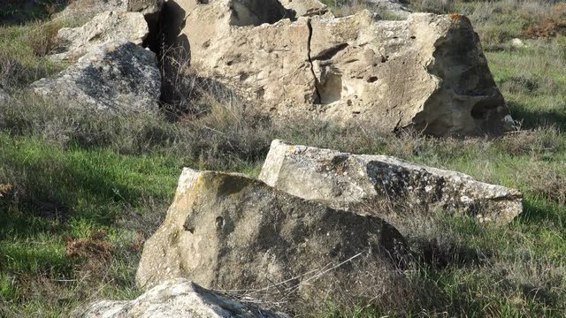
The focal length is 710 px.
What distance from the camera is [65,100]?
353 inches

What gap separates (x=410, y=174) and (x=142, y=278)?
257cm

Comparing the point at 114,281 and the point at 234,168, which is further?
the point at 234,168

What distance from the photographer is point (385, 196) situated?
18.9 ft

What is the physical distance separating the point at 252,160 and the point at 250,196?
4294 mm

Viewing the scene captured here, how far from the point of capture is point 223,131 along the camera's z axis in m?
9.16

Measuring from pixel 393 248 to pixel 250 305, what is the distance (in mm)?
1339

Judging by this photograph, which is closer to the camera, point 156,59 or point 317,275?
point 317,275

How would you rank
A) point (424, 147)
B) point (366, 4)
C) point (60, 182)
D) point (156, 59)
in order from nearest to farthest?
point (60, 182)
point (424, 147)
point (156, 59)
point (366, 4)

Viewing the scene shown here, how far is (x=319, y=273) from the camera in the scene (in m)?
4.08

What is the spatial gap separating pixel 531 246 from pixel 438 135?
5058 mm

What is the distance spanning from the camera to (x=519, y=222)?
5.66 metres

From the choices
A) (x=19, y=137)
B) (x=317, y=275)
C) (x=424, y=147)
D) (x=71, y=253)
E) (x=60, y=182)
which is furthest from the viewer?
(x=424, y=147)

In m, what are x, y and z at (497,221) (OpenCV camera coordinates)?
(1.71, 0.50, 5.69)

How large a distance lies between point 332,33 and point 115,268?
21.8 ft

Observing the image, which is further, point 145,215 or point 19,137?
point 19,137

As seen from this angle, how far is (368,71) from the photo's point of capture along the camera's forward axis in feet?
33.4

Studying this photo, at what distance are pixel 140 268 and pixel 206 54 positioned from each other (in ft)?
23.7

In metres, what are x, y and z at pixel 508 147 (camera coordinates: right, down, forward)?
(3.03, -0.15, 9.55)

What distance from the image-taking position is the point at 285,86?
10.7 meters

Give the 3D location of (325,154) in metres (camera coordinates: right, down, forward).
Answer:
(0.35, -0.04, 5.93)

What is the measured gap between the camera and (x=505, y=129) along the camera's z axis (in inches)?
407

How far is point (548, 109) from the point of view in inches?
467
